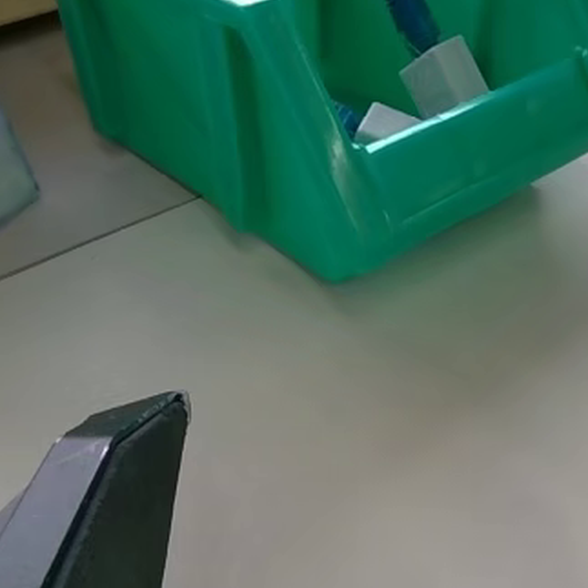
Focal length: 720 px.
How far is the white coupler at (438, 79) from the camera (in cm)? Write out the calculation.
Physical size ≈ 2.3 cm
Opposite edges: (411, 94), (474, 62)
Apparent size = √((474 − 411)² + (94 − 62)²) = 71 px
Distance = focal length × physical size / apparent size = 720 × 2.3 / 71 = 23.3 cm
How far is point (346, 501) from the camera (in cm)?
16.0
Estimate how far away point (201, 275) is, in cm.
21.9
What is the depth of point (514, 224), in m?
0.236
